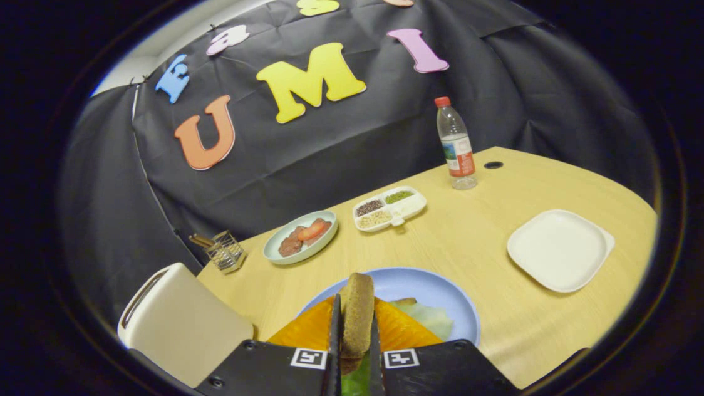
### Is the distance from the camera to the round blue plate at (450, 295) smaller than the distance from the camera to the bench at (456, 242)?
yes

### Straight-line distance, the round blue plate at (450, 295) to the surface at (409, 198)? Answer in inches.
12.5

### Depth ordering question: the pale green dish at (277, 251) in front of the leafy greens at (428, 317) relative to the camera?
no

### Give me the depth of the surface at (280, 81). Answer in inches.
24.5

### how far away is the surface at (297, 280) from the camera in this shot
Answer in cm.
32.8

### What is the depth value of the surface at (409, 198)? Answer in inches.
18.1

